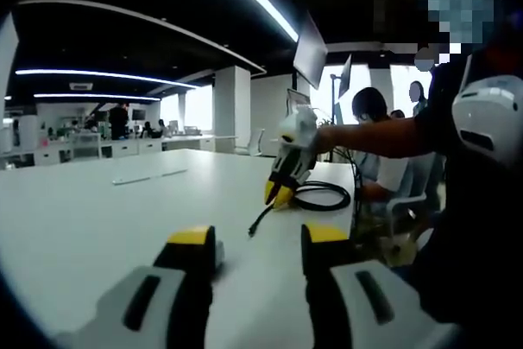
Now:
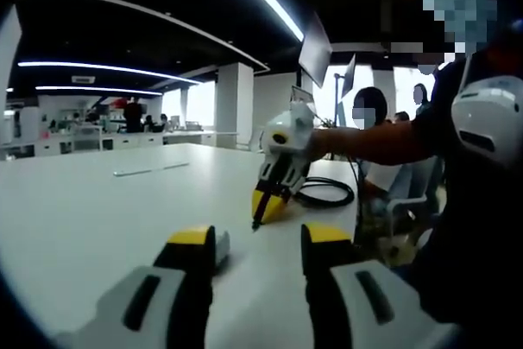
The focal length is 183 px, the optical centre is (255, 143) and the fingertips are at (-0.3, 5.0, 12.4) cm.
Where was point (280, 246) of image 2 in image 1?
[279, 248]
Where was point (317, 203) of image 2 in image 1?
[313, 207]
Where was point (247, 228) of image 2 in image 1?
[244, 233]
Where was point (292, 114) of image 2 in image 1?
[296, 117]
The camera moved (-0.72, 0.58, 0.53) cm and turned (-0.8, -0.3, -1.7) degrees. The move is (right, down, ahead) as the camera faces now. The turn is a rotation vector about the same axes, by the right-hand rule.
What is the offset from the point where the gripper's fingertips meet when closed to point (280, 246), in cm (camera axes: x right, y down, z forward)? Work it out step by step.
Same point in image 1: (279, 248)
Lens distortion: too large to triangulate
Estimated depth ≈ 20.6 cm
Right of the camera ≈ 3.2 cm
Down from the camera ≈ 13.2 cm
Offset = (right, down, depth) − fingertips = (3.2, 13.2, 20.6) − (-0.3, 5.0, 12.4) = (3.5, 8.2, 8.2) cm
If I closed now, would that point be between the fingertips? no
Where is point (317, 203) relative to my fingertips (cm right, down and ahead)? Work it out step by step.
Same point in image 1: (313, 207)
Lens distortion: small
Corrected for the turn = (313, 207) rotated by (0.8, 0.3, 1.7) degrees = (312, 206)
Parallax in x = 312 − 317 = -5 px, too small to triangulate
Estimated depth ≈ 32.8 cm
Right of the camera ≈ 12.1 cm
Down from the camera ≈ 11.7 cm
Offset = (right, down, depth) − fingertips = (12.1, 11.7, 32.8) − (-0.3, 5.0, 12.4) = (12.4, 6.7, 20.4) cm
If I closed now, would that point be between the fingertips? no
